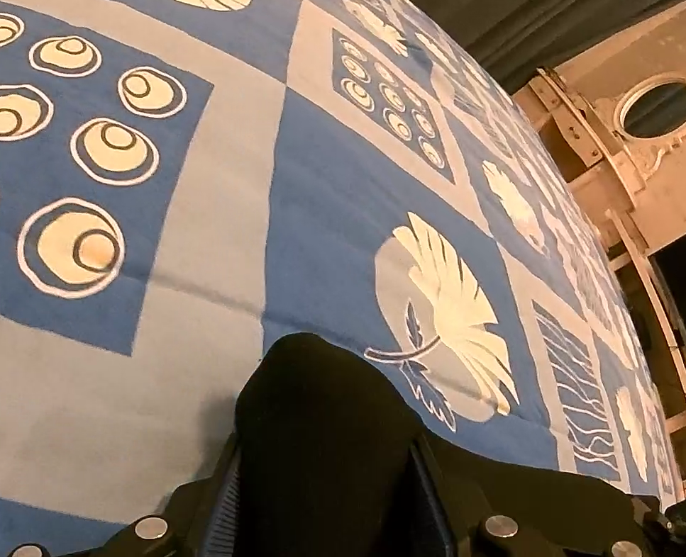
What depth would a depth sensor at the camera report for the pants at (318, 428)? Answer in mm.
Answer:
101 millimetres.
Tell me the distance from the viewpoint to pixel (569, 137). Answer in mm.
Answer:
2250 millimetres.
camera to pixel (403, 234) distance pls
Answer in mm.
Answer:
263 millimetres.
